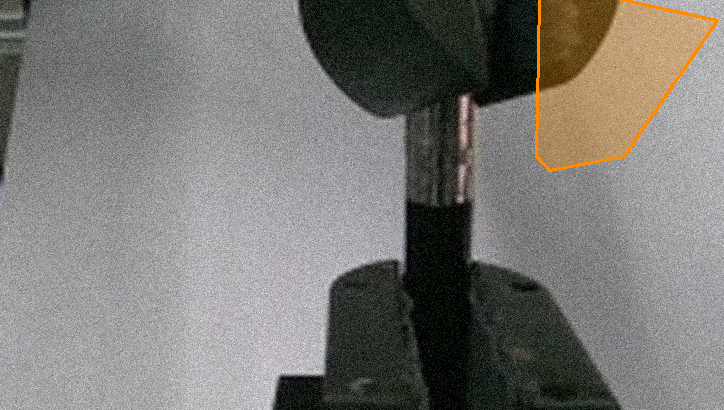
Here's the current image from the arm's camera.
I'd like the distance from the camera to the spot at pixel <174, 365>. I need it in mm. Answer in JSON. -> {"value_mm": 204}
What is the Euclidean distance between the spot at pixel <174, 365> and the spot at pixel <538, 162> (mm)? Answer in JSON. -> {"value_mm": 119}
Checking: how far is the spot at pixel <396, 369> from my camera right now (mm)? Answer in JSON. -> {"value_mm": 78}
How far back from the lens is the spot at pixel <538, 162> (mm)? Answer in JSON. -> {"value_mm": 246}
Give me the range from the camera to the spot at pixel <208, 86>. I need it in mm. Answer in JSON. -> {"value_mm": 260}
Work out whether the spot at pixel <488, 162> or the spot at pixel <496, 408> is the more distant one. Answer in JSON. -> {"value": "spot at pixel <488, 162>"}
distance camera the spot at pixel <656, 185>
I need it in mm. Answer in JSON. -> {"value_mm": 243}
